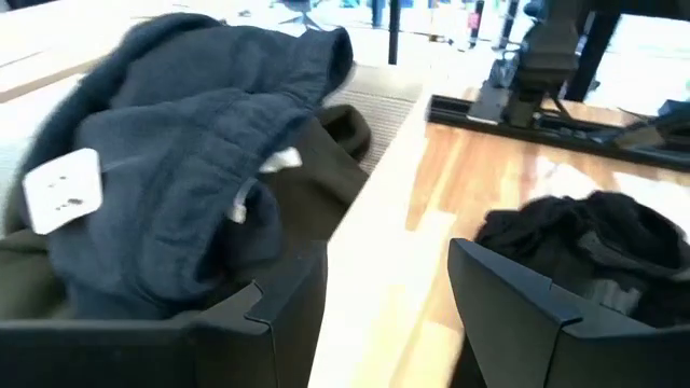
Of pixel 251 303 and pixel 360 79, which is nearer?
pixel 251 303

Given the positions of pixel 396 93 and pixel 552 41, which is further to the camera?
pixel 552 41

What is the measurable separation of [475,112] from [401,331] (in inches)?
17.65

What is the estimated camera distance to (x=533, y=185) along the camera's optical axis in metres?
0.522

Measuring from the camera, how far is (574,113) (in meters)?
0.656

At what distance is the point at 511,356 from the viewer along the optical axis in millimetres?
70

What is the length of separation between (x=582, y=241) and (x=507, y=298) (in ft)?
1.087

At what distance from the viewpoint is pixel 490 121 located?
24.40 inches

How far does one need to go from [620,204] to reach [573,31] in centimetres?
28.3

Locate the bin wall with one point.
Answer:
(377, 205)

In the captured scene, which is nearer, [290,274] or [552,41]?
[290,274]

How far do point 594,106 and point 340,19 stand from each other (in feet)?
10.572

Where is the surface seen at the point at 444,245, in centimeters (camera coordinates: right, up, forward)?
(12.2, -6.1, 44.2)

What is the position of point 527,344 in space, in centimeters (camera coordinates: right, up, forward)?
(3.3, -2.7, 6.4)

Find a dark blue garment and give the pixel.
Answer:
(206, 162)

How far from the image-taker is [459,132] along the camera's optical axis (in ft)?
2.105

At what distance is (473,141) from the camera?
615 mm

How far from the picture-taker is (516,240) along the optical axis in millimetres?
362

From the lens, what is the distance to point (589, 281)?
12.53 inches
